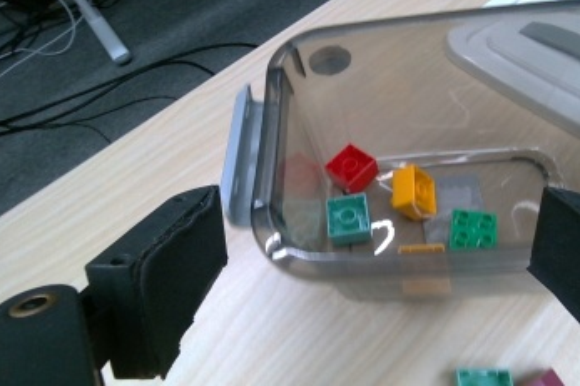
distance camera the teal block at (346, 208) Approximately 28.2 cm
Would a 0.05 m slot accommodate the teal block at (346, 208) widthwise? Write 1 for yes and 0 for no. 1
